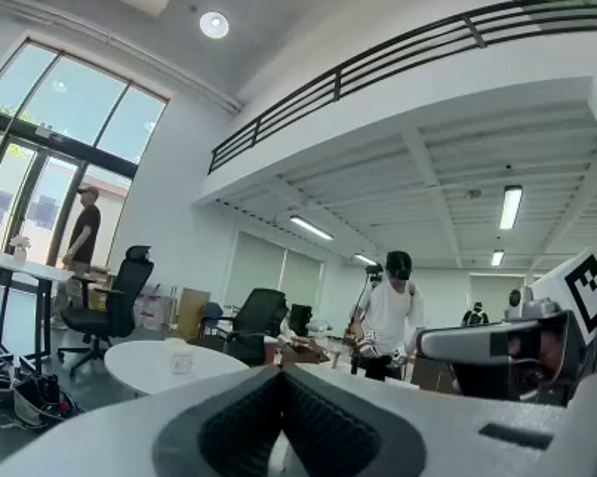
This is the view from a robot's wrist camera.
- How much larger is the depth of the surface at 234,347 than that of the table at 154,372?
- Looks like 0.98 m.
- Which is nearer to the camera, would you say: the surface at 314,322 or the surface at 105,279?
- The surface at 105,279 is in front.
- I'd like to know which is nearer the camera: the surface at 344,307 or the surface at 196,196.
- That's the surface at 196,196.
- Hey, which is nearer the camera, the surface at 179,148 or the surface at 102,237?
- The surface at 102,237 is closer.
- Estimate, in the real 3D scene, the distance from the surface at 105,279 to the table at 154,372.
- approx 3.34 m
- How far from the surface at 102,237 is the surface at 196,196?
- Looks like 1.97 m.
